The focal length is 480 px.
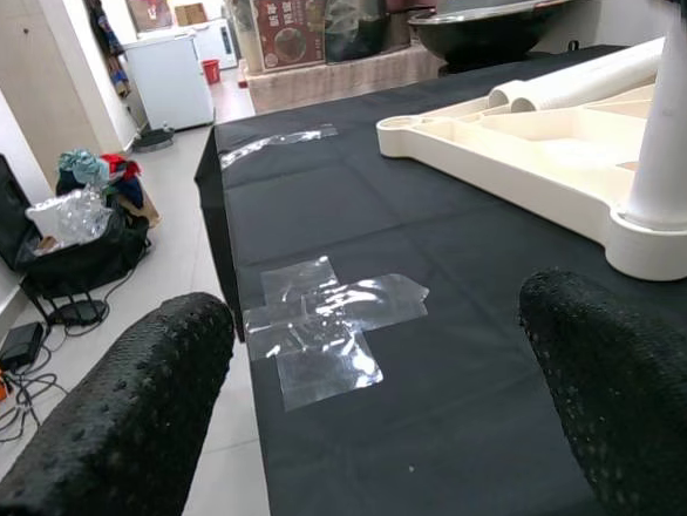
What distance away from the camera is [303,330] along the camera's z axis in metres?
0.33

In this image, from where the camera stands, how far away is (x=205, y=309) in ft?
0.29

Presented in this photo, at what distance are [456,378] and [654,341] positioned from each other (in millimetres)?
212

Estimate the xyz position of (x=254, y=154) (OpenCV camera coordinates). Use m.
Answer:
(-0.128, -0.150, 0.693)

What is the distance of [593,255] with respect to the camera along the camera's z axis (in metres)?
0.36

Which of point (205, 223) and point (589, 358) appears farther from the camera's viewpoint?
point (205, 223)

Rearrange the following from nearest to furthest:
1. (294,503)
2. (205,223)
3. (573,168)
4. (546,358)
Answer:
1. (546,358)
2. (294,503)
3. (573,168)
4. (205,223)

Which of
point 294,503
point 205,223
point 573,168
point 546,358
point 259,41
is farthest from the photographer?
point 259,41

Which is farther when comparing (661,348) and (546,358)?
(546,358)

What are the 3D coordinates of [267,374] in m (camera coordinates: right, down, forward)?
(-0.047, 0.074, 0.300)

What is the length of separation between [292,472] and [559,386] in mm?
181

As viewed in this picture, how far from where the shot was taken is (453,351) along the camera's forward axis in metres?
0.29

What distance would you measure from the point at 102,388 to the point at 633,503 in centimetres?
7.7

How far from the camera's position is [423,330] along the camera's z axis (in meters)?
0.31

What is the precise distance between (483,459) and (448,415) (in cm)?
3.1

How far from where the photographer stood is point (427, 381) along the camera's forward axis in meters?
0.27

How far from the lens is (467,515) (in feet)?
0.66

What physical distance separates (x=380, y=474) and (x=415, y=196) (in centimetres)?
32.7

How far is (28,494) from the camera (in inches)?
2.15

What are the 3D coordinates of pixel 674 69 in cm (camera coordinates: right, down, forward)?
(19.4, -11.0, 27.7)

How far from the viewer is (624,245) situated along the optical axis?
324 mm

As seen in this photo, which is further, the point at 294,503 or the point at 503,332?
the point at 503,332

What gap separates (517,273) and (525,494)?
0.18 m
